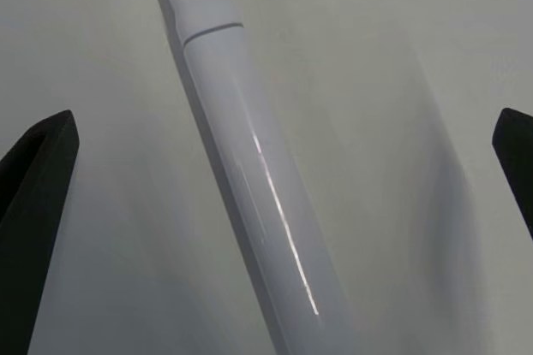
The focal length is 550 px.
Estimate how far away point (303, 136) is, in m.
0.145
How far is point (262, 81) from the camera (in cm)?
14.2
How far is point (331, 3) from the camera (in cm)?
15.5
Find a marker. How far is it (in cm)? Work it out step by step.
Pixel: (253, 169)
Opposite edges: (230, 187), (295, 164)
Size in the image = sqrt((295 - 230)^2 + (187 - 164)^2) = 69 px
Real size ≈ 1.7 cm
Distance = focal length * real size / size in the image = 550 * 1.7 / 69 = 13.6 cm
